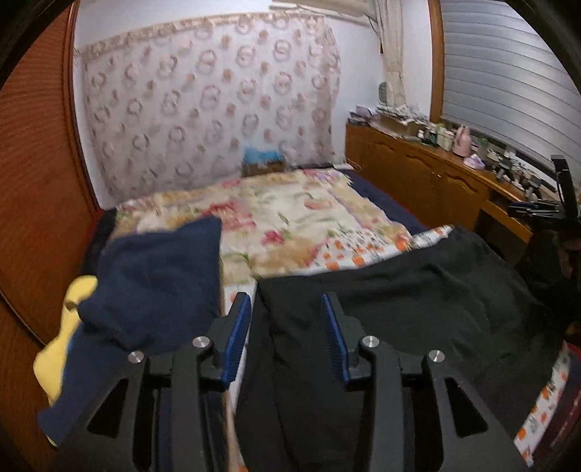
Operator: the depth at the surface at <464, 133> in cm?
Robot: 110.4 centimetres.
Operator: Give the pixel coordinates of a bed. Not visible? Then just say "unknown".
Robot: <290, 213>
Operator: What's the depth to the surface at <275, 355> in cm?
Robot: 20.9 centimetres.
Operator: Can you see a black garment? (Y/N)
Robot: Y.
